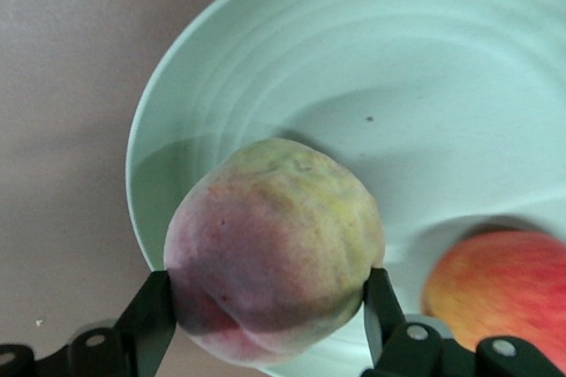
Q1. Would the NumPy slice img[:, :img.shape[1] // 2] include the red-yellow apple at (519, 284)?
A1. No

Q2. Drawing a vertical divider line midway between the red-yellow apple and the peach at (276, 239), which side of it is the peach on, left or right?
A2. Left

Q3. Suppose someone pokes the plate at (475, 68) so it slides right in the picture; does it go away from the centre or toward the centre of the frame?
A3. Away from the centre

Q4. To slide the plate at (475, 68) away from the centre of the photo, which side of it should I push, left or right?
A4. Left

